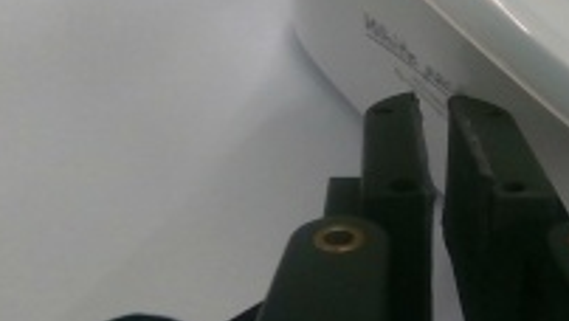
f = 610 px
**how far the point at (114, 147) from the point at (94, 32)
Report lengths in millimetres.**
32 millimetres

**how far the point at (147, 114) from the point at (74, 147)
Report lengths in millimetres.**
17 millimetres

**how far the point at (407, 18) from the point at (32, 299)
Report lengths in millimetres.**
88 millimetres

**Is the separation between the point at (94, 32) and the camera under 80 millimetres? Write 1 for yes and 0 for no.**
0

**What's the camera's distance to the point at (32, 299), in millimetres?**
125 millimetres

**For this image, determine the depth of the point at (74, 147). Report lengths in millimetres.**
140 millimetres

